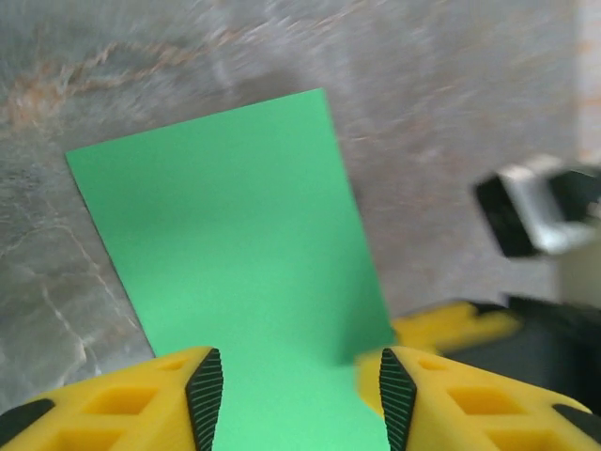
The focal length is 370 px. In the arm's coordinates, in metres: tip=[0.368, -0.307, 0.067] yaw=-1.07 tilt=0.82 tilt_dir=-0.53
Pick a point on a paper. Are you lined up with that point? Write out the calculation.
Paper: pixel (225, 216)
Going straight down, the gripper lands at: (199, 315)
Error right in the image ~ 0.013 m
Error up in the image ~ 0.035 m
Image right, in the arm's axes = (cos(yaw), sin(yaw)) = (cos(-1.07), sin(-1.07)) = (0.480, -0.877)
Image up, in the arm's axes = (-sin(yaw), cos(yaw)) = (0.877, 0.480)
Move = error right * image right + error up * image up = 0.013 * (0.480, -0.877) + 0.035 * (0.877, 0.480) = (0.037, 0.005) m
Target = tip + move = (0.368, -0.307) + (0.037, 0.005) = (0.405, -0.302) m
Distance to move = sqrt(0.037**2 + 0.005**2) = 0.037 m
Lined up (within 0.02 m)? 0.037 >= 0.02, so no
